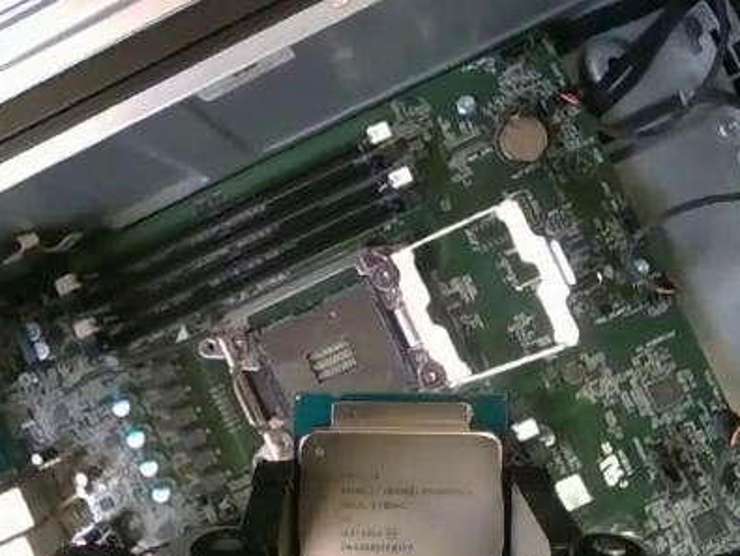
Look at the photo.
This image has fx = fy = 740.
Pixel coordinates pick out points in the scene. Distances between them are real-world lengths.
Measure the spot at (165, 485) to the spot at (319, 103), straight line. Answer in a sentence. The direct distance between the spot at (165, 485) and the spot at (319, 103) works out to 6.9 inches.
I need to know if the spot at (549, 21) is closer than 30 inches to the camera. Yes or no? Yes
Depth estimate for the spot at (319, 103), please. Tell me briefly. The spot at (319, 103) is at a depth of 11.0 inches.
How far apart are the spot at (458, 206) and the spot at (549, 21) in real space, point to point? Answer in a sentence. The Euclidean distance from the spot at (458, 206) to the spot at (549, 21) measures 3.5 inches.
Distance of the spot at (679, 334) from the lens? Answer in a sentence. Relative to the camera, the spot at (679, 334) sits at a depth of 12.5 inches.
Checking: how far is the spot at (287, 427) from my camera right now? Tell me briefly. The spot at (287, 427) sits 12.6 inches from the camera.
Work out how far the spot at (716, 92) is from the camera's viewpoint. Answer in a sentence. From the viewpoint of this photo, the spot at (716, 92) is 12.8 inches away.
